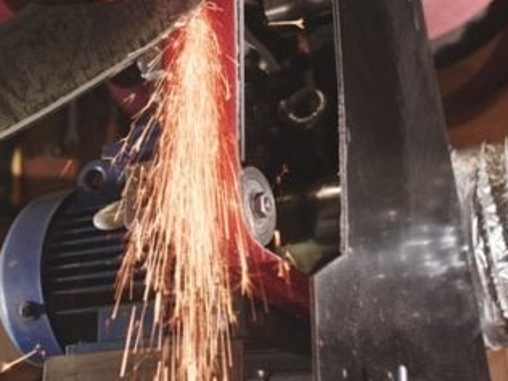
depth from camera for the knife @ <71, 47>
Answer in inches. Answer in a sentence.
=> From the lens, the knife @ <71, 47> is about 32.0 inches away.
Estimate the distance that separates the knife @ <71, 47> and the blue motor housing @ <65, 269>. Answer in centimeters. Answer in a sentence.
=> As the crow flies, the knife @ <71, 47> to the blue motor housing @ <65, 269> is 21.1 centimeters.
